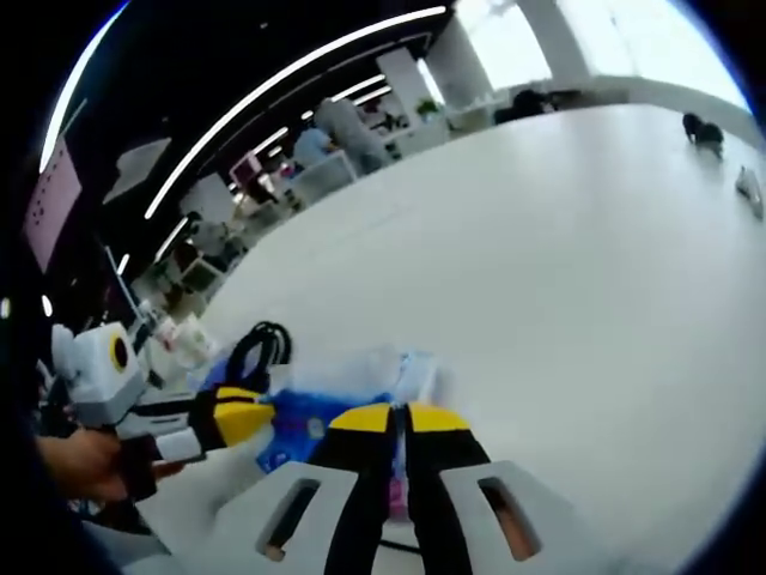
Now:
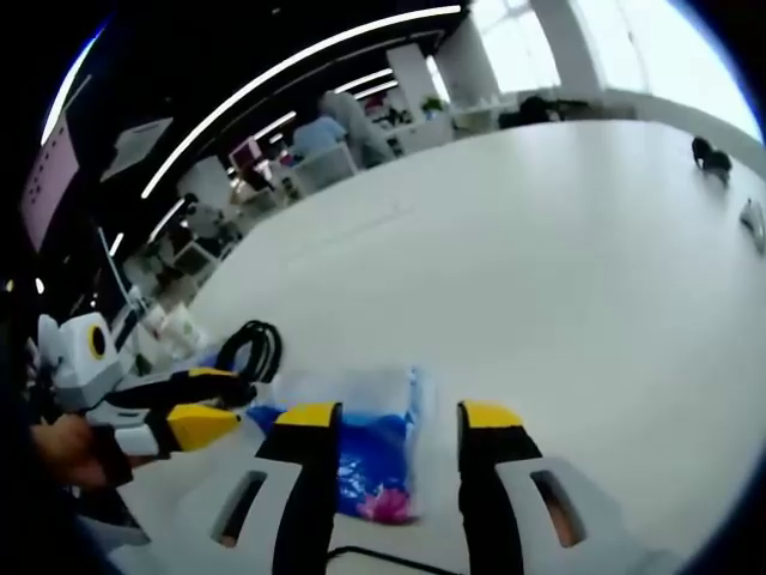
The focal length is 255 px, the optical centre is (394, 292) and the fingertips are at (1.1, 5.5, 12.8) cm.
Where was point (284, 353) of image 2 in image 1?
[293, 351]
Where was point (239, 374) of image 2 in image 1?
[250, 374]
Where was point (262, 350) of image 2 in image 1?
[272, 350]
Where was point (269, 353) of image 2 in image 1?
[279, 353]
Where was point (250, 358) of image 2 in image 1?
[261, 358]
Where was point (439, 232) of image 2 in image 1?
[438, 227]
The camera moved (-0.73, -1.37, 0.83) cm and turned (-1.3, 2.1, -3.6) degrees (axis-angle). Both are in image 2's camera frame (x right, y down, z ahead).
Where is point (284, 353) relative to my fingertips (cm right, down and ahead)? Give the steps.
Same point in image 1: (293, 351)
Lens distortion: small
Corrected for the turn = (293, 351) rotated by (1.3, -2.1, 3.6) degrees = (279, 339)
Parallax in y = 339 - 353 = -14 px
Pixels from centre = 339 - 292 = 47 px
Depth = (focal length · move down - pixels from centre · move ahead) / parallax = (255 · (-1.37) - 47 · 0.83) / (-14) = (-349.35 - 39.01) / (-14) = -388.36 / (-14) = 27.7 cm
Right of the camera ≈ -13.0 cm
Down from the camera ≈ 7.2 cm
From the fingertips = (right, down, depth) - fingertips = (-13.0, 7.2, 27.7) - (1.1, 5.5, 12.8) = (-14.1, 1.7, 14.9) cm
Between the fingers? no
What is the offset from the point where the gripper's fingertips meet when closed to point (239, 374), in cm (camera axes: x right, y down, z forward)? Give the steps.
Same point in image 1: (250, 374)
Lens distortion: too large to triangulate
Estimated depth ≈ 23.1 cm
Right of the camera ≈ -16.9 cm
Down from the camera ≈ 8.9 cm
From the fingertips = (right, down, depth) - fingertips = (-16.9, 8.9, 23.1) - (1.1, 5.5, 12.8) = (-18.0, 3.4, 10.3) cm
Between the fingers? no
